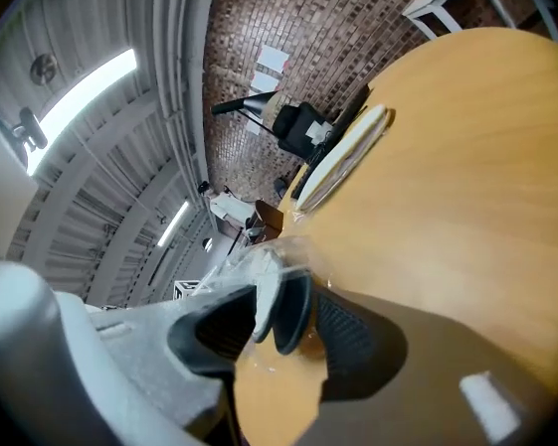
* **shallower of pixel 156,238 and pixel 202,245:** pixel 156,238
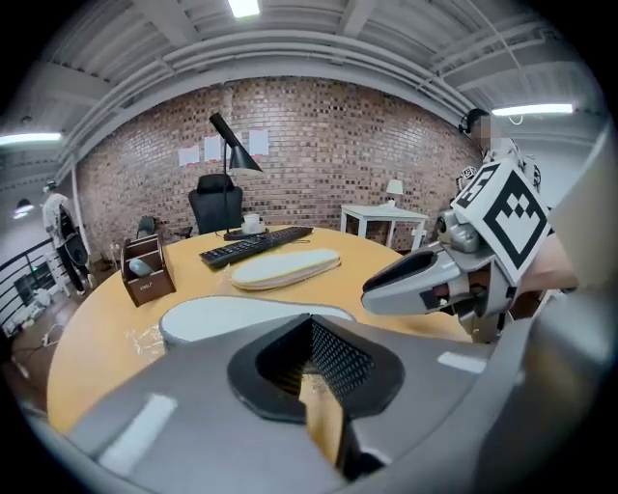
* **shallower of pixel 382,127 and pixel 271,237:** pixel 271,237
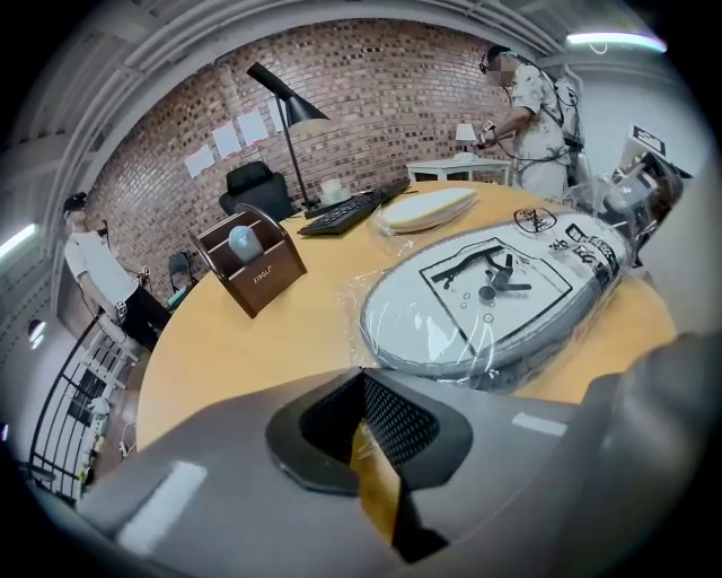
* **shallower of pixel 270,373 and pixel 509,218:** pixel 270,373
